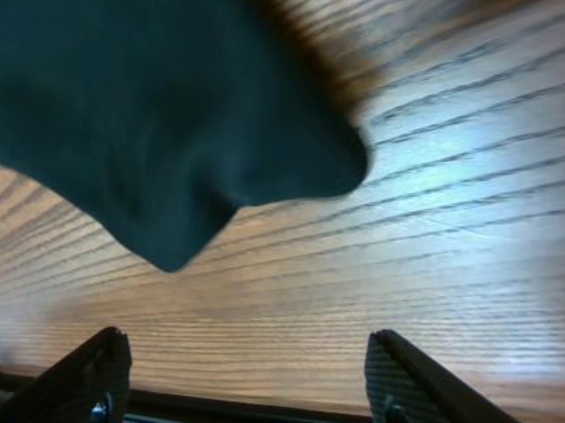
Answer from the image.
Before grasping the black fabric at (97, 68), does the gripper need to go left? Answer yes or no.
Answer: Yes.
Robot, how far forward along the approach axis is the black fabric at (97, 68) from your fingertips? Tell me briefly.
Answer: That'd be 9.1 centimetres.
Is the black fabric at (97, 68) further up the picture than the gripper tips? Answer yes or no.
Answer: Yes.
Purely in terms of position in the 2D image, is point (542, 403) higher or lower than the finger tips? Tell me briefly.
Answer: In the 2D image, point (542, 403) appears lower than the finger tips.
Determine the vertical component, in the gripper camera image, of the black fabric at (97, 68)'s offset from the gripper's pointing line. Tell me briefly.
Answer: Around 4.6 centimetres up, I think.
